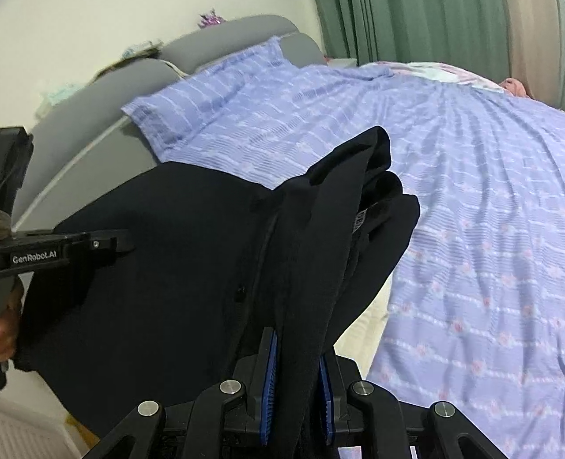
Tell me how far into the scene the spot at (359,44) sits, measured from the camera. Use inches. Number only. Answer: 68.5
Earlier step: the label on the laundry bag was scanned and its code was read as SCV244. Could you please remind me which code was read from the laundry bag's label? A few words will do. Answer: The code was SCV244.
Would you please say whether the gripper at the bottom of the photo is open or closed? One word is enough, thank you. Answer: Open
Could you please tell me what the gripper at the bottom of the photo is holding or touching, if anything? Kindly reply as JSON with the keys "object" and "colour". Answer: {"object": "cloth", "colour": "black"}
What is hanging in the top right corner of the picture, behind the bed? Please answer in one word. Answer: Curtains
